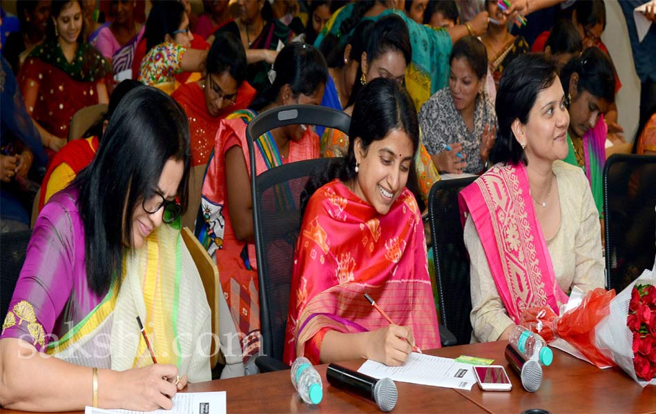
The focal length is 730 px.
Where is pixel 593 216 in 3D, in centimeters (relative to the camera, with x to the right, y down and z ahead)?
(91, 3, 250)

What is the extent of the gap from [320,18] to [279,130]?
2.49m

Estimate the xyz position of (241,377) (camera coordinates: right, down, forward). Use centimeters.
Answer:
(-20, 39, 164)

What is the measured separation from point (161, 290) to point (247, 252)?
90 centimetres

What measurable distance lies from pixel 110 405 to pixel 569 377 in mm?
1015

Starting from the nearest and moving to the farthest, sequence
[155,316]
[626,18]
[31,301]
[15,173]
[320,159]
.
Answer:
[31,301] → [155,316] → [320,159] → [15,173] → [626,18]

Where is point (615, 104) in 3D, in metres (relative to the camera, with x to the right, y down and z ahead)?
(1.99, -0.71, 5.03)

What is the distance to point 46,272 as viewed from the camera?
154 cm

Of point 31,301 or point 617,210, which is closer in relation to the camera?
point 31,301

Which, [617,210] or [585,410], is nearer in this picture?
[585,410]

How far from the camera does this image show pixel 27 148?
3.63 metres

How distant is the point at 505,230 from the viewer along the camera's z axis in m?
2.30

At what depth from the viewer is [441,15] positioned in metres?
4.56

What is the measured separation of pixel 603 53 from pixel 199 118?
1920 mm

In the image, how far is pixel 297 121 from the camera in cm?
226

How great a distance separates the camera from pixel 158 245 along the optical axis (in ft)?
6.06

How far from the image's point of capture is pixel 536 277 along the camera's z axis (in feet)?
7.47

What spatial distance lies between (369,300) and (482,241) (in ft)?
1.76

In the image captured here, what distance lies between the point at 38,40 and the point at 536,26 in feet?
10.8

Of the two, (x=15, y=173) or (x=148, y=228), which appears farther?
(x=15, y=173)

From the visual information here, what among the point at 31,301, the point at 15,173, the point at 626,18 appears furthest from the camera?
the point at 626,18

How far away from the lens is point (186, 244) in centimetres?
205

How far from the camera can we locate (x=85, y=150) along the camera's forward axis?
9.10 ft
